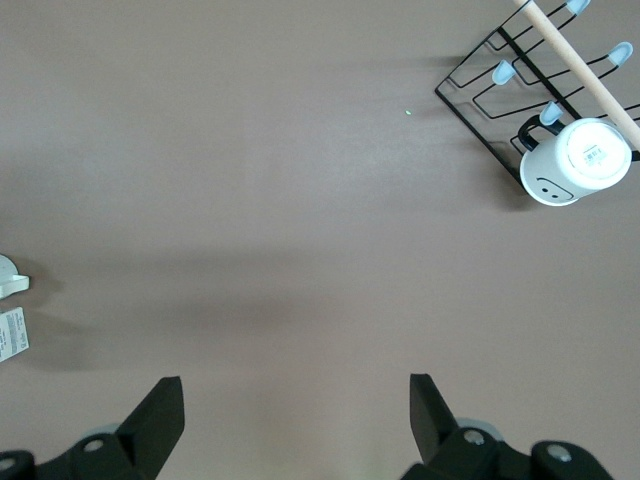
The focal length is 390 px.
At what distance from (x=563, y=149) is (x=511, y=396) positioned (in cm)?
42.2

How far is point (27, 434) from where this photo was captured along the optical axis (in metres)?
0.659

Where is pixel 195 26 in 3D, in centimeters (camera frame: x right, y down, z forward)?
(-19.1, -32.3, 57.7)

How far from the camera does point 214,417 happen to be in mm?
654

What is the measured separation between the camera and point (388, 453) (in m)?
0.662

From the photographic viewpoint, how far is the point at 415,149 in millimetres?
598

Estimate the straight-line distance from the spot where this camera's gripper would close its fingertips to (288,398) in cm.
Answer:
53.0

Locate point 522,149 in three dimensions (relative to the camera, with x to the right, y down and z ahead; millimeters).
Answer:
(311, -143, 598)

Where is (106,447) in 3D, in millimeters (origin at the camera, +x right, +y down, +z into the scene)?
(-58, 55, 103)

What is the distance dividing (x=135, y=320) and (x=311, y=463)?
38.6 centimetres

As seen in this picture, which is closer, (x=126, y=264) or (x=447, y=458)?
(x=447, y=458)

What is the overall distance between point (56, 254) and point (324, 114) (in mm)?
485

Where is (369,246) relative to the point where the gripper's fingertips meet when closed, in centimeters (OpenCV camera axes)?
(8.6, -5.2, 45.4)

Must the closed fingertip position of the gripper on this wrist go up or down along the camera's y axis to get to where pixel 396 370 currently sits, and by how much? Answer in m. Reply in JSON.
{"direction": "down", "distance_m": 0.155}

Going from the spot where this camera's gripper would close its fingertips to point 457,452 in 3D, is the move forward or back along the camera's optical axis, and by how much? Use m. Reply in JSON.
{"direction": "back", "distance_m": 0.066}

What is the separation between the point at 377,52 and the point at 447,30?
109mm

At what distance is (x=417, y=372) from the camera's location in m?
0.643

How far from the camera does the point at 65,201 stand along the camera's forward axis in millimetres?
610

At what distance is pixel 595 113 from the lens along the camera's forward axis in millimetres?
585

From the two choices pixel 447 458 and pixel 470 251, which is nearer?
pixel 447 458

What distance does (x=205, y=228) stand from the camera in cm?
61.5

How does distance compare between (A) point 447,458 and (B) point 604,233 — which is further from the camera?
(B) point 604,233

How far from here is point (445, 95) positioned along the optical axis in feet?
1.931

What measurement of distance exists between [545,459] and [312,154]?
1.787 ft

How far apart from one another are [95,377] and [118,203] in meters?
0.298
